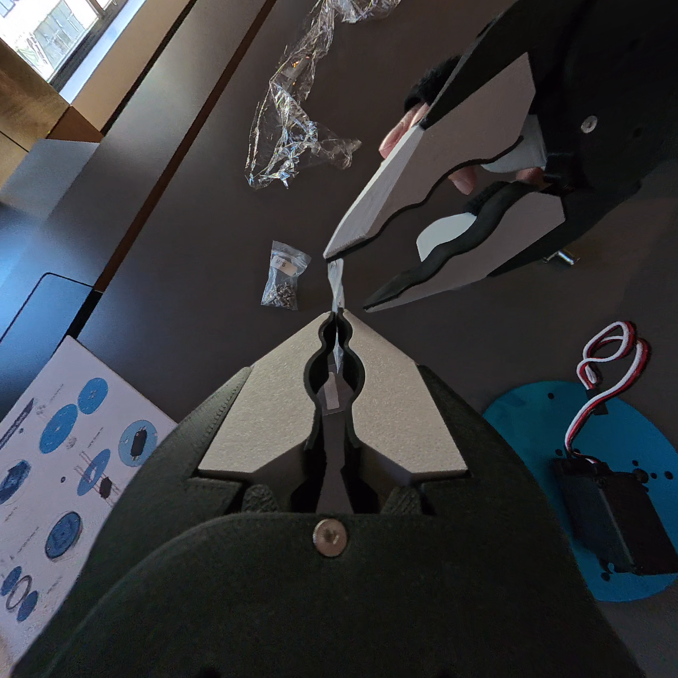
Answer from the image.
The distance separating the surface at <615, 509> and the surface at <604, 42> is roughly 19.2 centimetres.
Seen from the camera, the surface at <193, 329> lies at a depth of 28.3 centimetres.
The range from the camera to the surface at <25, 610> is 22.9 centimetres.
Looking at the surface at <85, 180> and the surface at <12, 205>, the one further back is the surface at <12, 205>.
